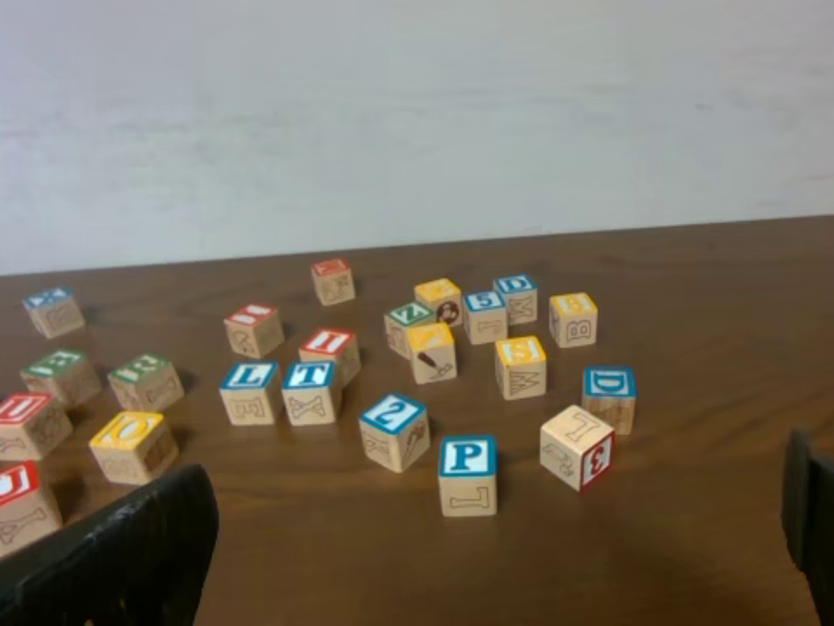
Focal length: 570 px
To pick up the pale wooden cube seen at 575,435, how wide is it across? (Unit: centimeters) Roughly is fine. 4 cm
From the camera, how far is the pale wooden cube seen at 575,435? (Unit: centimeters) Roughly is fine. 31 cm
